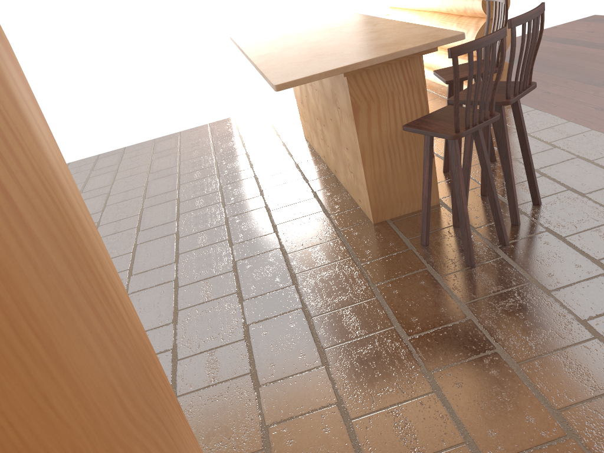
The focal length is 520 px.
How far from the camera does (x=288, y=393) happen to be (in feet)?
8.56

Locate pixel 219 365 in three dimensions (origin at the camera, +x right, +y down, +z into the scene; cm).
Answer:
(-46, 77, 291)

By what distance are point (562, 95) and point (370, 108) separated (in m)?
2.97

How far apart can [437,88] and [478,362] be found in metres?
4.88

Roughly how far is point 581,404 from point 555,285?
84 centimetres

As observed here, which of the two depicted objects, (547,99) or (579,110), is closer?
(579,110)

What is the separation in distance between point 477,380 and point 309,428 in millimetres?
803

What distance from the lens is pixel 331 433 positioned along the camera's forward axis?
2.33m

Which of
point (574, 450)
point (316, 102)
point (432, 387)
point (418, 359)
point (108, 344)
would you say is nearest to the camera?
point (108, 344)

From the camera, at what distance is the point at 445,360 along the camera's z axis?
2.57 meters

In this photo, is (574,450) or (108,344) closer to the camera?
(108,344)

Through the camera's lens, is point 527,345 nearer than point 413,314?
Yes

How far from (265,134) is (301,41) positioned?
2.42 m

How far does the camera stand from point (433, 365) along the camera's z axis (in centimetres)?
255

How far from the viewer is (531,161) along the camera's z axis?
350cm

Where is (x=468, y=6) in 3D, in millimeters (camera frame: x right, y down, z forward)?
(1726, -2290, 5438)

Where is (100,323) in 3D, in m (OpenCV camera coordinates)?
(-0.26, 0.13, 0.68)

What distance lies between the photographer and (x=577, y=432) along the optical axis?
2.07m

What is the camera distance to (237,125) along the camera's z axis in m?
7.30

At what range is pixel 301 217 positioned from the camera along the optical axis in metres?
4.30

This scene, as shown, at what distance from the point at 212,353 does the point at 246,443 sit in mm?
728

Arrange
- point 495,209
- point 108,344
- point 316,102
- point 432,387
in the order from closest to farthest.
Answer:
point 108,344, point 432,387, point 495,209, point 316,102

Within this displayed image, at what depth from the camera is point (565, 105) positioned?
5.16 metres
